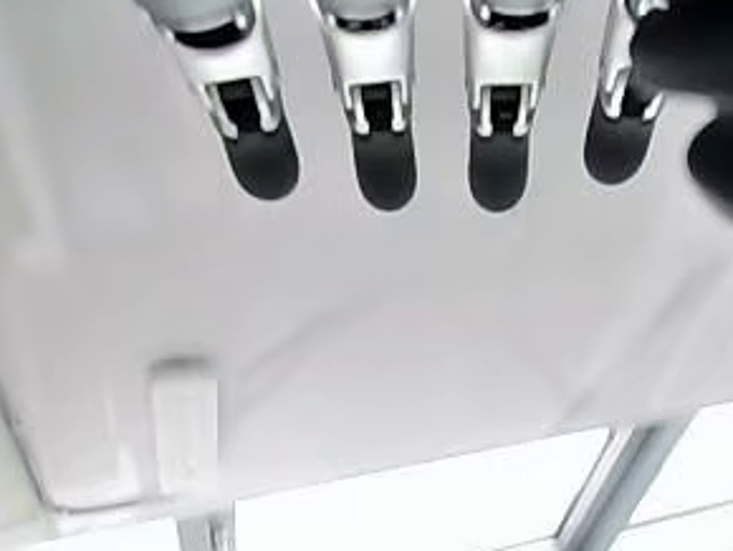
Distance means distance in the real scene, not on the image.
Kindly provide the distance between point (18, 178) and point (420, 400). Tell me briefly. ~45.3 cm
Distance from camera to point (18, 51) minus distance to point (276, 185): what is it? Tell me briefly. by 45.4 cm
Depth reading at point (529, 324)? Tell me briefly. Maybe 89.5 cm.
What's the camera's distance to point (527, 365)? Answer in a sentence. The camera is 93.1 cm from point (527, 365).
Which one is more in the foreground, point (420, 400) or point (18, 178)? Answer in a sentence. That would be point (18, 178).
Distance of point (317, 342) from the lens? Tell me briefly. About 83.6 cm.
